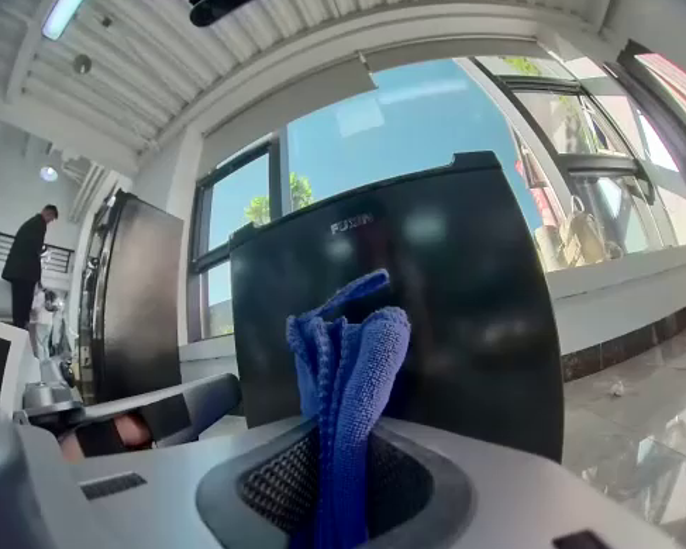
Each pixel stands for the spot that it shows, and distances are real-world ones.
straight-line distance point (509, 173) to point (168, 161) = 2.91 m
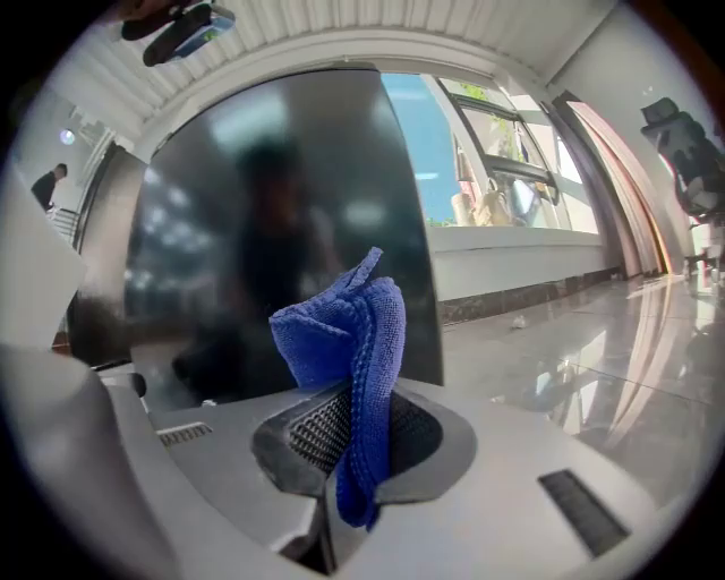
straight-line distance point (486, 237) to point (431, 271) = 0.72 m
